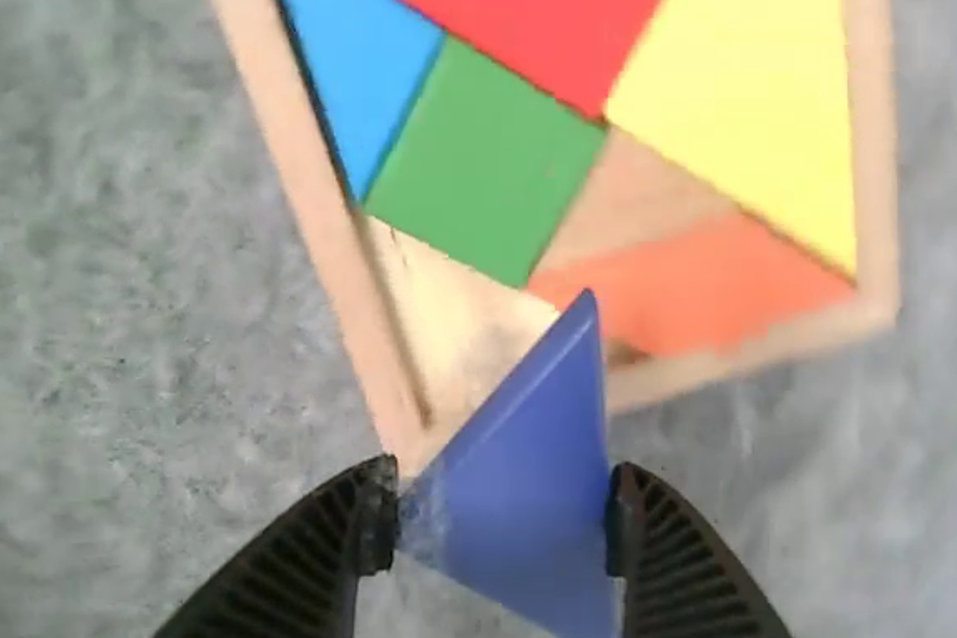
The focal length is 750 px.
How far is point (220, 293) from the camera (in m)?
0.155
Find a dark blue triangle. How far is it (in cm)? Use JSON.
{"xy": [505, 504], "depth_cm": 12.3}
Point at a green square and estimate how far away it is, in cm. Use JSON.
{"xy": [484, 171], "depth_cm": 14.5}
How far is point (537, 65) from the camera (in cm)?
13.9
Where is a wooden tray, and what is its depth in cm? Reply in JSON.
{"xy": [432, 331], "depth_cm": 16.2}
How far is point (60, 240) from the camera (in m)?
0.146
